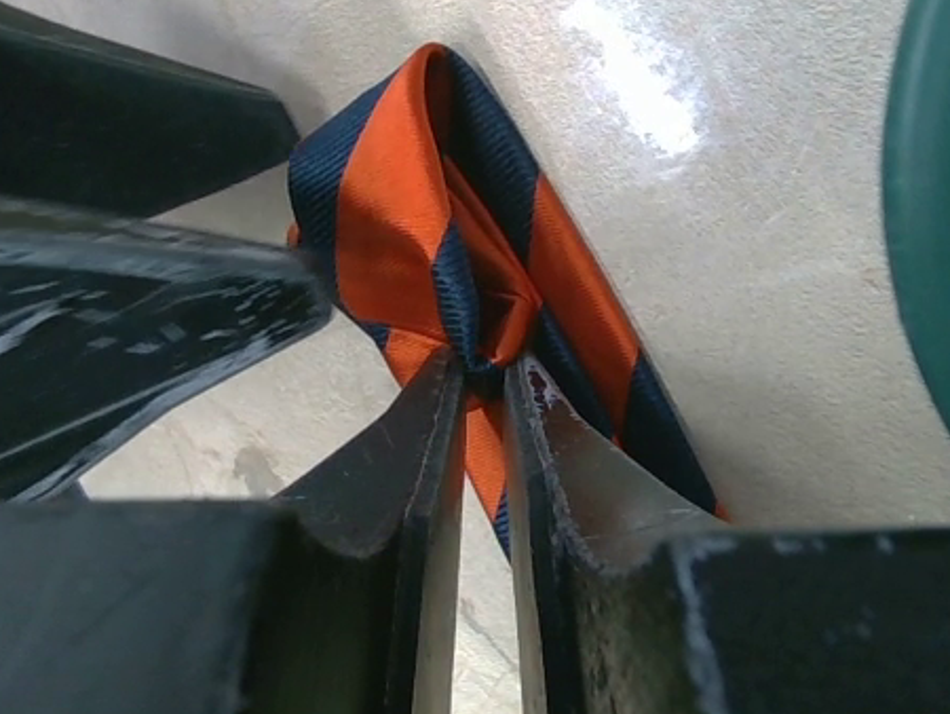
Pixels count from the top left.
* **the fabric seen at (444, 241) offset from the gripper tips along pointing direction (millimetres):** 6
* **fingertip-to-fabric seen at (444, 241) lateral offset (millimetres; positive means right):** -6
